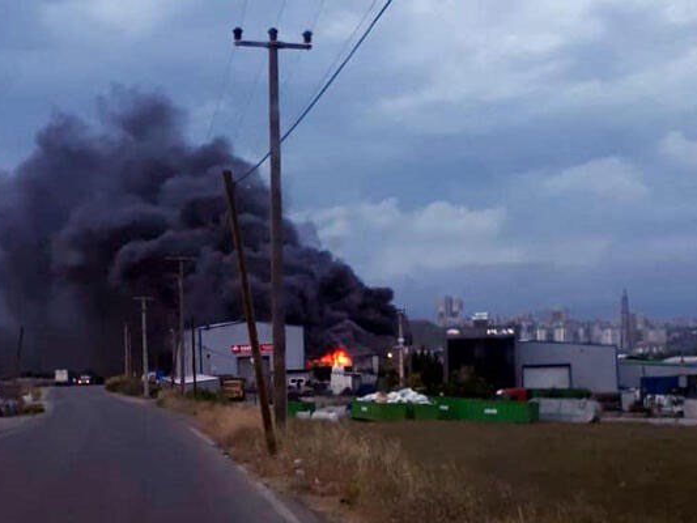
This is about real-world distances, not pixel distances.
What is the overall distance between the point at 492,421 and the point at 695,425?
9130 millimetres

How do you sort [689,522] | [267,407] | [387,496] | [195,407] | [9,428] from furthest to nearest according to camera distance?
[195,407]
[9,428]
[267,407]
[689,522]
[387,496]

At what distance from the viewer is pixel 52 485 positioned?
21.4 meters

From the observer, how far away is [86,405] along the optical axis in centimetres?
7229

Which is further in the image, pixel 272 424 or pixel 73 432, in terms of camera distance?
pixel 73 432

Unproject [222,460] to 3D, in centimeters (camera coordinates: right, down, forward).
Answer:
(-280, 444, 2851)

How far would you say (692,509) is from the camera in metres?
26.7

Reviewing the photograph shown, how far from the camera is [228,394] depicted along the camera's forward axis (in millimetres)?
77401

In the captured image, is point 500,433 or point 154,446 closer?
point 154,446

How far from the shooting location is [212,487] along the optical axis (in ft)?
70.0

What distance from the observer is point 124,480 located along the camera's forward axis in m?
22.6

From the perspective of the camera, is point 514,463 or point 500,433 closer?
point 514,463

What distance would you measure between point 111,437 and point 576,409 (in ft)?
103

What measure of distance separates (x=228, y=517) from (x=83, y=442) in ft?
66.2

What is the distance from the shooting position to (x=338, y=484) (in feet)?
63.9

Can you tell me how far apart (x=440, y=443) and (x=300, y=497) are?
24907 millimetres

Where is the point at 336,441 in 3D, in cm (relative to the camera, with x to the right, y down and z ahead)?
(-22, 331, 2358)

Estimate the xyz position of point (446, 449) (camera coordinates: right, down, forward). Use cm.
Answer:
(312, 598, 4086)

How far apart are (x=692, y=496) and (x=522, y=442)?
660 inches

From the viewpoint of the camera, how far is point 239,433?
1338 inches

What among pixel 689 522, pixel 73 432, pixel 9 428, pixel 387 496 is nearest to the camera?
pixel 387 496

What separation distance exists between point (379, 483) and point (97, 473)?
9.13m

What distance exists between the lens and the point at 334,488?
19405 mm
